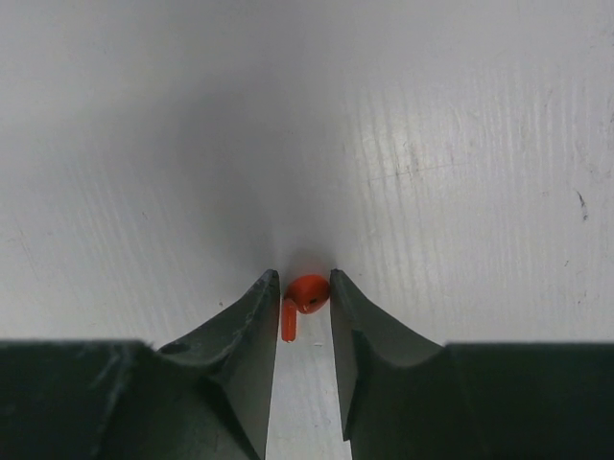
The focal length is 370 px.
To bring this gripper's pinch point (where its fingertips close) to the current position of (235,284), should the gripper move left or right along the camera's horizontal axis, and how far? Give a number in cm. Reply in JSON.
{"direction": "left", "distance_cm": 2.8}

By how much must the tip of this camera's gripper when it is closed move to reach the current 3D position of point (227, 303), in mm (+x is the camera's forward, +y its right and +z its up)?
(6, -32, -12)

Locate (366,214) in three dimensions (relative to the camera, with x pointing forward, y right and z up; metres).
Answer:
(0.144, 0.022, 0.007)

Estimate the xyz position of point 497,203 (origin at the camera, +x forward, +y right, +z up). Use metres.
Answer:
(0.143, 0.073, 0.011)

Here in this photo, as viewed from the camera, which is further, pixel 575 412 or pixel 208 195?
pixel 208 195

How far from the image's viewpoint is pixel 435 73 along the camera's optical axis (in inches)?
5.03

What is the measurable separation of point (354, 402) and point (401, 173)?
0.288ft

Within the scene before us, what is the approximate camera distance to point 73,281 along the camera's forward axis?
151 mm

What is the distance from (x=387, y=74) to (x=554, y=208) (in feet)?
0.276

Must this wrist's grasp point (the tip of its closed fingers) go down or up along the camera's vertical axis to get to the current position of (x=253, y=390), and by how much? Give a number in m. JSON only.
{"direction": "down", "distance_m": 0.017}

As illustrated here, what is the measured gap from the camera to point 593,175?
0.462 ft

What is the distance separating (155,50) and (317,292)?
104 millimetres

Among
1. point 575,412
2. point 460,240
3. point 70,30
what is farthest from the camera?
point 460,240

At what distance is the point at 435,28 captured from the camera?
123 mm

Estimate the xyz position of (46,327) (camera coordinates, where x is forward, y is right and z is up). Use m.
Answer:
(0.157, -0.112, -0.040)

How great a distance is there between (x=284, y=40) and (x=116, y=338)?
0.138 m

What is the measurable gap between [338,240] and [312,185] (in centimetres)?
2.4

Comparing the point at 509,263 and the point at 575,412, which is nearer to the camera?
the point at 575,412

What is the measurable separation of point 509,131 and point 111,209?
0.151 m

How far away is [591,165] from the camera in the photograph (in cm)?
13.9

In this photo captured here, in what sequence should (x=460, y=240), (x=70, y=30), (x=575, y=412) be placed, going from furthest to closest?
1. (x=460, y=240)
2. (x=70, y=30)
3. (x=575, y=412)

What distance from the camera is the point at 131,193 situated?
139 mm

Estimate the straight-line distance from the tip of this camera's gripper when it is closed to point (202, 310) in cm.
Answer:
4.6

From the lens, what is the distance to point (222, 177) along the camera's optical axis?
0.138 metres

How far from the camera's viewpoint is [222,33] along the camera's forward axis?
12.2 cm

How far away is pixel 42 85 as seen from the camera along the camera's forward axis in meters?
0.126
